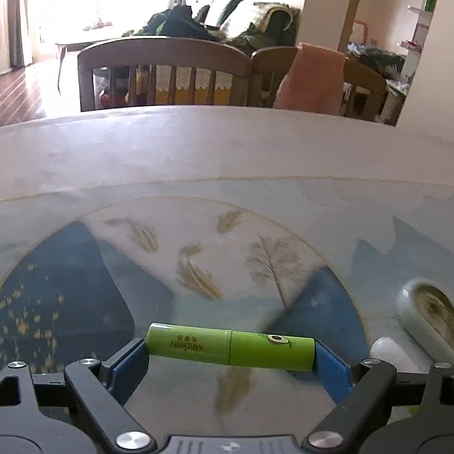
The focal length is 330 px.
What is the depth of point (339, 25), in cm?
151.9
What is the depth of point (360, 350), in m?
0.19
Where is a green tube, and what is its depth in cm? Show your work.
Pixel: (193, 344)
Edge pixels: (228, 364), (231, 330)
Apparent span = √((231 - 228)² + (364 - 330)²) = 34 px
Physical span ≈ 1.6 cm
Depth = focal length · physical span / apparent span = 330 · 1.6 / 34 = 15.5 cm
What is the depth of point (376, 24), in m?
3.52
